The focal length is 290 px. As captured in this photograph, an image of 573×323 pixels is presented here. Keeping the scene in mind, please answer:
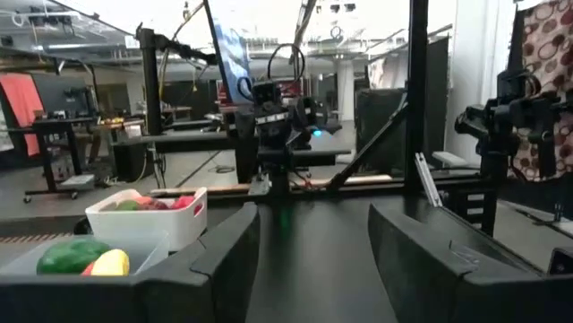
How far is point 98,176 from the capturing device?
14.076ft

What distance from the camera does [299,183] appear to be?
33.24 inches

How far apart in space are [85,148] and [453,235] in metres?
5.01

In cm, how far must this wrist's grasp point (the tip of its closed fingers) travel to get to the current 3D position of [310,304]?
31.4

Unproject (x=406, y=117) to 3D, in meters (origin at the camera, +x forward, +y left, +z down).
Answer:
(0.743, -0.303, -0.119)

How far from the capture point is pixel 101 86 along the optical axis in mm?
4691

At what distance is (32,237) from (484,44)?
498.4 centimetres

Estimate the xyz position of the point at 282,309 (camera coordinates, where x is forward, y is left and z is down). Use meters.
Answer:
(0.370, 0.008, 0.185)

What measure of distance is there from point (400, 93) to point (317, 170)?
112.3 cm

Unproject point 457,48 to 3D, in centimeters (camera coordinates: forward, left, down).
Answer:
(352.5, -207.3, -141.4)

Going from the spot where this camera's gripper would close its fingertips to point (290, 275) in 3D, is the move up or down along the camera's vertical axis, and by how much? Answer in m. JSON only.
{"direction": "down", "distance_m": 0.149}

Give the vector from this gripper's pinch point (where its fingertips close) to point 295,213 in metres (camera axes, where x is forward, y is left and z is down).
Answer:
(0.567, -0.006, 0.094)

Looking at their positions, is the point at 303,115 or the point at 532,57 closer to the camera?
the point at 303,115

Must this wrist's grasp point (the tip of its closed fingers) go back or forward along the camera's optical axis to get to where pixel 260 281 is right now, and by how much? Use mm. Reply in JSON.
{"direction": "forward", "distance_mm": 320}

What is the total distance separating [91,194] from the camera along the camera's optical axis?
3.93 meters

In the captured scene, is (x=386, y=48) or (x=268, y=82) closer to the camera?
(x=268, y=82)

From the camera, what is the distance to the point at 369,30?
4.37 meters

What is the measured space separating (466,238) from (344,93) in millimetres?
4015

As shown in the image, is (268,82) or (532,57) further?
(532,57)

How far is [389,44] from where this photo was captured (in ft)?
14.31

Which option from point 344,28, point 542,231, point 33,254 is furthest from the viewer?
point 344,28

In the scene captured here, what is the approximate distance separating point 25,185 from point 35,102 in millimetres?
1403

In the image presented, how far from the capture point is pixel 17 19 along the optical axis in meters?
4.30

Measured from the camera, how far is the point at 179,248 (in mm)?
526

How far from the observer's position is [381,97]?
77.00 inches

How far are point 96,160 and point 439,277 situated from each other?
18.367ft

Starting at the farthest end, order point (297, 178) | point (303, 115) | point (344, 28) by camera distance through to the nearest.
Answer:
point (344, 28) → point (297, 178) → point (303, 115)
